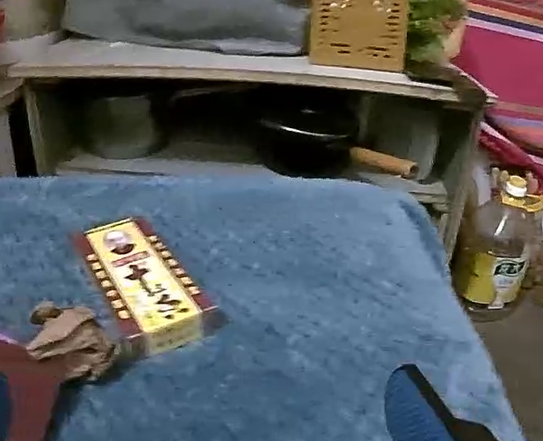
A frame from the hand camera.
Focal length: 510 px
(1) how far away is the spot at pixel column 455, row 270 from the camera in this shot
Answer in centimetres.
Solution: 116.3 cm
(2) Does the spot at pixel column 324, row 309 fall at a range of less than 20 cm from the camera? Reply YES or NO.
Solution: NO
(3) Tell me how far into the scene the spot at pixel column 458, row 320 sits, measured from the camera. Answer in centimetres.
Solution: 33.7 cm
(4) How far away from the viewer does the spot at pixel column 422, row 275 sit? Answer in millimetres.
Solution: 376 mm
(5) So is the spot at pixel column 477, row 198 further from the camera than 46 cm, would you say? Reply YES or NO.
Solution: YES
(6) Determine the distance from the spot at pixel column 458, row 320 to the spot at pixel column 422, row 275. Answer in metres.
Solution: 0.050 m
